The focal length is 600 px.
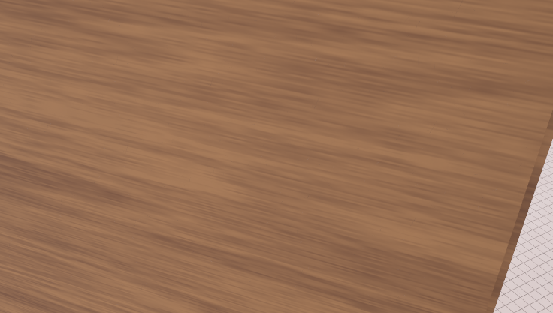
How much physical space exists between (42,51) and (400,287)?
0.748ft

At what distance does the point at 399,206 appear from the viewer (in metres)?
0.290

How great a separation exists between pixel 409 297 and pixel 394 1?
6.22 inches

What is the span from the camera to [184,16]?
0.279 m

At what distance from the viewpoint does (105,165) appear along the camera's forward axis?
1.142 feet

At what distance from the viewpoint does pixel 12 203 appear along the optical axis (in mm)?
397

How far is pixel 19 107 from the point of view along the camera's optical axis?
0.349 meters

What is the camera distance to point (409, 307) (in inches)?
12.61

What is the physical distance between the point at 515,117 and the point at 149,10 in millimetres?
172

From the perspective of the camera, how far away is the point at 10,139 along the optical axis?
366mm

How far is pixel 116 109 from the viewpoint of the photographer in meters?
0.323

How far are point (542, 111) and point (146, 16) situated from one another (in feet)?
0.598

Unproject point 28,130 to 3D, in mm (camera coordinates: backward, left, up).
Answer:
(-356, 147, 15)

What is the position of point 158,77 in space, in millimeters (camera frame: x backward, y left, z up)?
(-302, 60, 40)

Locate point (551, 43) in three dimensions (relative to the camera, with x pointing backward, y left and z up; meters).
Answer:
(-0.228, -0.104, 0.043)

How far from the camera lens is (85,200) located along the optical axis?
0.370 m
